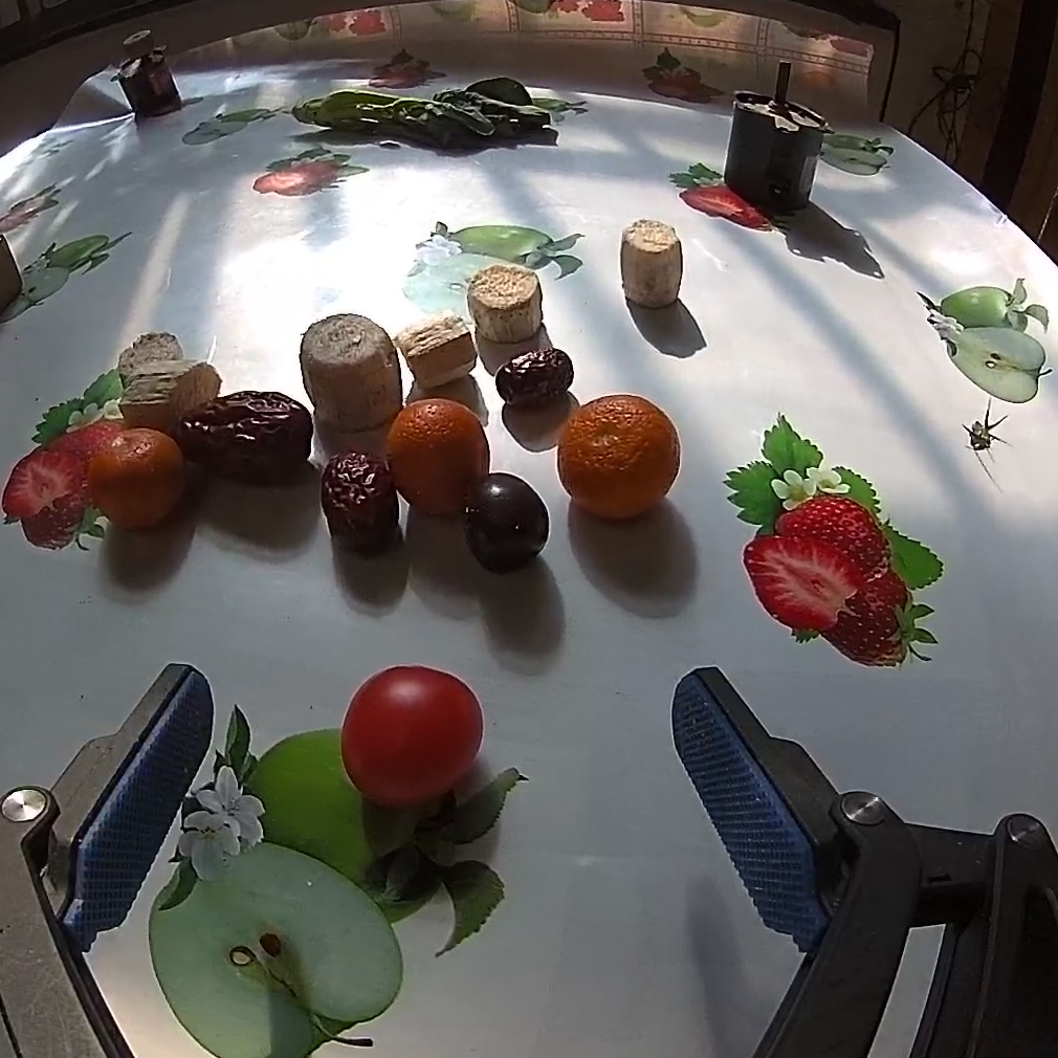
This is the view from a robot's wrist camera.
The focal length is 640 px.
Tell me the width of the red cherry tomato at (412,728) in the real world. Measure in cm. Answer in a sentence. The estimated width of the red cherry tomato at (412,728) is 3 centimetres.
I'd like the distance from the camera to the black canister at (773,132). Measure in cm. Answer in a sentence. Along the camera's viewing axis, the black canister at (773,132) is 29 centimetres out.
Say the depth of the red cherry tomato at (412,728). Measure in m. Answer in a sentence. From the lens, the red cherry tomato at (412,728) is about 0.12 metres away.
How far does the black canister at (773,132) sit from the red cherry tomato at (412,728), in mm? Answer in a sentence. The real-world distance between the red cherry tomato at (412,728) and the black canister at (773,132) is approximately 356 millimetres.
